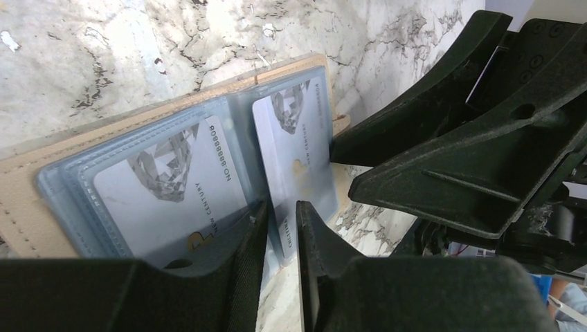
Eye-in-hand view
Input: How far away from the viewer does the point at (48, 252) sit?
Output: 9 cm
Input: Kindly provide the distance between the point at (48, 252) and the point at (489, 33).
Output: 22 cm
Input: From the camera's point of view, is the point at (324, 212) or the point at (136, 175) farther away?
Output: the point at (324, 212)
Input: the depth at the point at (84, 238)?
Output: 9 cm
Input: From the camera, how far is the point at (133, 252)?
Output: 10 cm
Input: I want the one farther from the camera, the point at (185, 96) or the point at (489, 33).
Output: the point at (489, 33)
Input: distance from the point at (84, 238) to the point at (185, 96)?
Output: 6 cm
